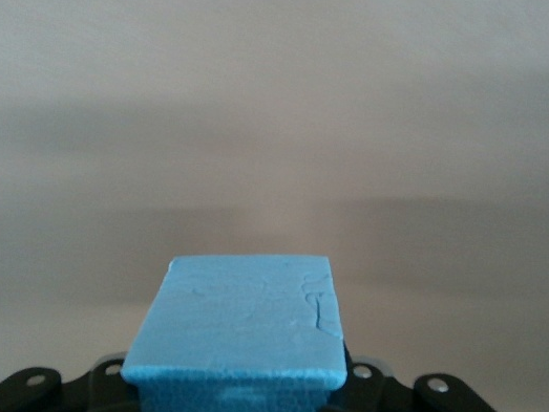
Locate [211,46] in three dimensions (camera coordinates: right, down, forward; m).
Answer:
(-0.036, -0.092, 0.232)

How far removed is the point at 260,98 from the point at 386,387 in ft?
0.57

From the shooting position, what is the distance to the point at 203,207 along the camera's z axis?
10.42 inches

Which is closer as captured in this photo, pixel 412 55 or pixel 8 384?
pixel 8 384

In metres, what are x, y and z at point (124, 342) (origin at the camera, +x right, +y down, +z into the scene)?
(-0.112, 0.102, 0.305)

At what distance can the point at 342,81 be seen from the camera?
0.763ft

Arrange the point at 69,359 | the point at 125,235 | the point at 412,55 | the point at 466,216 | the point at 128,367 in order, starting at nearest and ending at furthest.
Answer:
the point at 128,367
the point at 412,55
the point at 466,216
the point at 125,235
the point at 69,359

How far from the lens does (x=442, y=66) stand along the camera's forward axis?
22.6 centimetres

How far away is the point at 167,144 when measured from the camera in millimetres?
253

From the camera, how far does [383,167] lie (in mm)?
247

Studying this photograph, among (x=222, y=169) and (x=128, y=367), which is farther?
(x=222, y=169)

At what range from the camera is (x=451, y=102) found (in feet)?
0.76

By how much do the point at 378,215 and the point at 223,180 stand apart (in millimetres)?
101

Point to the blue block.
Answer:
[235, 323]

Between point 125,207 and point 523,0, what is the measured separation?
0.860 feet

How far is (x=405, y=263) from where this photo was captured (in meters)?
0.27

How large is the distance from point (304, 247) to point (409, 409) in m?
0.17

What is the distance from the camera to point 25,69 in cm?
24.4
